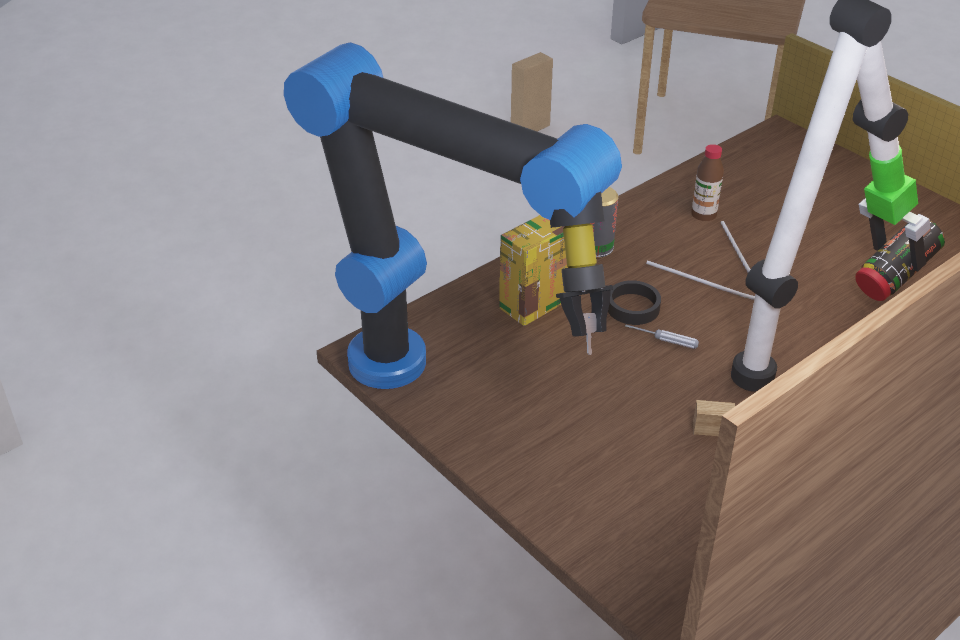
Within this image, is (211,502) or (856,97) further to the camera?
(211,502)

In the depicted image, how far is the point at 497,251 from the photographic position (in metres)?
3.29

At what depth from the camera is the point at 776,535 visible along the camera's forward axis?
1404 mm

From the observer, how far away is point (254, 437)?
8.966ft

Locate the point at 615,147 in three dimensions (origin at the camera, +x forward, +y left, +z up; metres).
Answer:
(1.583, -0.182, 0.232)

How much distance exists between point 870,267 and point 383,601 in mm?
1152

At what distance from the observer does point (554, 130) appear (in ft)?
12.43

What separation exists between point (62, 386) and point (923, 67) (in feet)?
9.97

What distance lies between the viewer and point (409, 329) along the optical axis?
6.355ft

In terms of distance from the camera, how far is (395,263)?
69.21 inches

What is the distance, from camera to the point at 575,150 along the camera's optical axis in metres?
1.54

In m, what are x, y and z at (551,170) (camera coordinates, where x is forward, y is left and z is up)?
(1.535, -0.093, 0.195)

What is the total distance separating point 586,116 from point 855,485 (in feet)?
8.24

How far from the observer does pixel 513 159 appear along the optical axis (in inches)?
61.64

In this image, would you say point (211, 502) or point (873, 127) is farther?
point (211, 502)

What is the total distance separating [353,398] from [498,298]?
0.88 meters

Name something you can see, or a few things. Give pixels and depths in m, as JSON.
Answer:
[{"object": "screwdriver", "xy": [671, 337], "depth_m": 1.955}]

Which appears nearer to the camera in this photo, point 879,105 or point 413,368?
point 879,105
